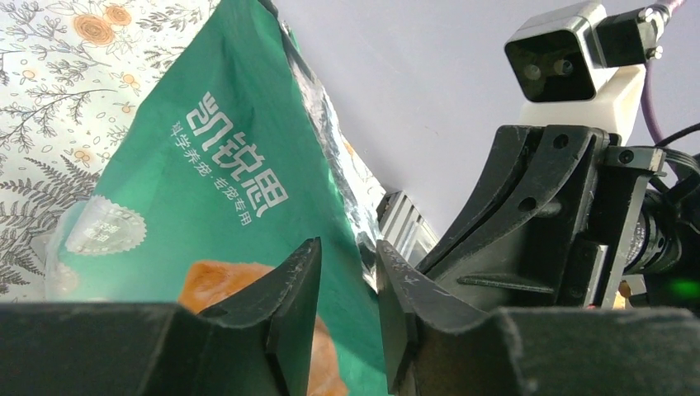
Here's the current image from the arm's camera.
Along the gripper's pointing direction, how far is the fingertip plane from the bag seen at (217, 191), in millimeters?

35

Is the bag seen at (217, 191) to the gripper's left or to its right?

left

